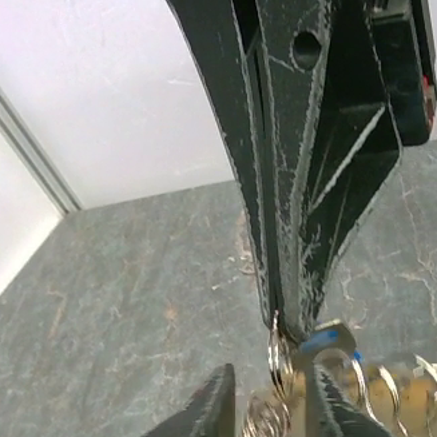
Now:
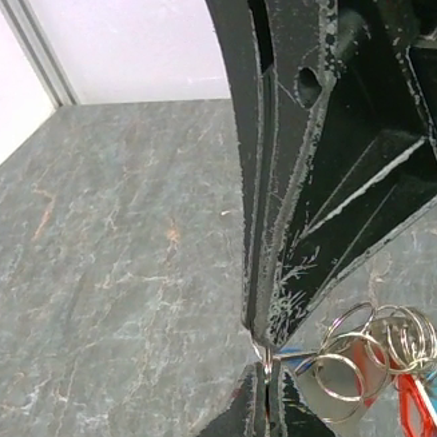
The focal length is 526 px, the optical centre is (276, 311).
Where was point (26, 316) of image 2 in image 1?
[46, 406]
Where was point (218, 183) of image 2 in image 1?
[208, 261]
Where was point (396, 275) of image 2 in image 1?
[372, 321]
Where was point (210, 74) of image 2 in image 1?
[193, 163]
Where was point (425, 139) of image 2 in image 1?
moved
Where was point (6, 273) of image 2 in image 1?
[27, 370]
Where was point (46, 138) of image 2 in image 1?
[55, 244]
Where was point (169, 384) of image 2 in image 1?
out of view
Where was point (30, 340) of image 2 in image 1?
[51, 428]
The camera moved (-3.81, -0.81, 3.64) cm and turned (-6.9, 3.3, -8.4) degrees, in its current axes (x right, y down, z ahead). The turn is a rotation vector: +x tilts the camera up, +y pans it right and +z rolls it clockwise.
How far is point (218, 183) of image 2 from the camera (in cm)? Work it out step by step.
Same point in image 1: (208, 261)
Lens distortion: small
Corrected for the turn = (208, 261) rotated by (6.9, -3.3, 8.4) degrees = (188, 183)
Shift in x = 188 - 218 = -30 px
Pixels from centre = 188 - 276 = -88 px
Depth = (focal length * move right - pixels from centre * move ahead) / shift = (526 * (-3.81) - (-88) * 3.64) / (-30) = (-2004.06 - (-320.32)) / (-30) = -1683.74 / (-30) = 56.1 cm
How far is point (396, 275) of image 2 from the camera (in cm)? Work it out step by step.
Same point in image 1: (372, 321)
Lens distortion: small
Corrected for the turn = (372, 321) rotated by (6.9, -3.3, 8.4) degrees = (343, 270)
Shift in x = 343 - 396 = -53 px
Pixels from centre = 343 - 276 = 67 px
Depth = (focal length * move right - pixels from centre * move ahead) / shift = (526 * (-3.81) - 67 * 3.64) / (-53) = (-2004.06 - 243.88) / (-53) = -2247.94 / (-53) = 42.4 cm
